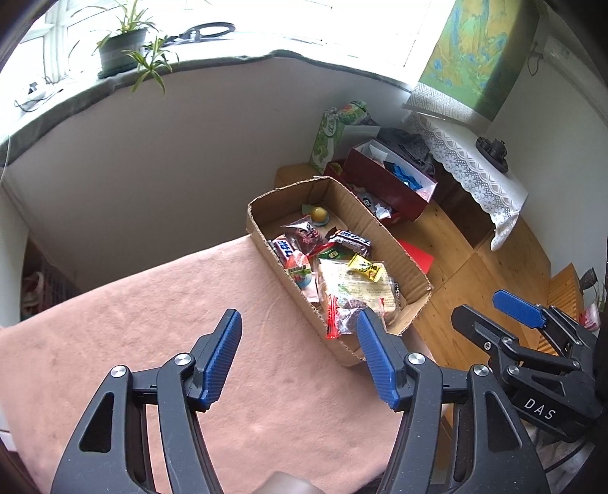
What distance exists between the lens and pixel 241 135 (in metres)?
0.65

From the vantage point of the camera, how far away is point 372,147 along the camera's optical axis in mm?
749

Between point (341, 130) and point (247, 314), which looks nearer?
point (247, 314)

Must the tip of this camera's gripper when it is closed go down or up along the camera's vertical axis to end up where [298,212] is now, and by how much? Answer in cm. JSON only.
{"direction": "up", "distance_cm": 10.5}

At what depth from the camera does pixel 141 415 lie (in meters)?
0.06

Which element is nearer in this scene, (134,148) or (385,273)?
(385,273)

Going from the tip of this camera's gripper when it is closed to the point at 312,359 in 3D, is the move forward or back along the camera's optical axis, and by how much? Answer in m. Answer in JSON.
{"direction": "forward", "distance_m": 0.149}

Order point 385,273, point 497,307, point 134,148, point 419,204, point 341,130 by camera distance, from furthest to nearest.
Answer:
point 341,130
point 419,204
point 134,148
point 385,273
point 497,307

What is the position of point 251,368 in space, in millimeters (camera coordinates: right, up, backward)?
(-59, -141, -259)

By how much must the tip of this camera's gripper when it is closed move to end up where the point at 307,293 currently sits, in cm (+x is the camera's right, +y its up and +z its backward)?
(1.1, -1.8, -17.1)

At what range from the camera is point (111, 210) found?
564 mm

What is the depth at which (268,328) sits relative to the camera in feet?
0.95

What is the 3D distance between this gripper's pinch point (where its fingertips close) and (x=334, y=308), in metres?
0.13

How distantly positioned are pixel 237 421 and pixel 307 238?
264 millimetres

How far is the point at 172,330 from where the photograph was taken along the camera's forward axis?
0.26 m

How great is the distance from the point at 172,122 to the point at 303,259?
0.53 m

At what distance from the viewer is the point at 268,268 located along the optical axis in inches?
13.30

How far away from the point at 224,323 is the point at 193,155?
26.60 inches

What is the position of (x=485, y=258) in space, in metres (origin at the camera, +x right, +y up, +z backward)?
(0.917, -0.027, -0.884)

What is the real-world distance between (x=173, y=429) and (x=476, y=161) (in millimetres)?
1147

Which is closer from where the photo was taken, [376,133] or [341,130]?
[341,130]

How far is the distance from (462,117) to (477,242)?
832 mm

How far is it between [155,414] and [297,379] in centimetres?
18.9

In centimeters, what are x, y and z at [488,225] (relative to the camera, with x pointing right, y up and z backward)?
(114.0, 16.2, -106.4)

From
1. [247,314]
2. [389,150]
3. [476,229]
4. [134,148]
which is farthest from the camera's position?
[476,229]

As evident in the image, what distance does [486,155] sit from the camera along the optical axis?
0.83m

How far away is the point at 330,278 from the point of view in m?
0.30
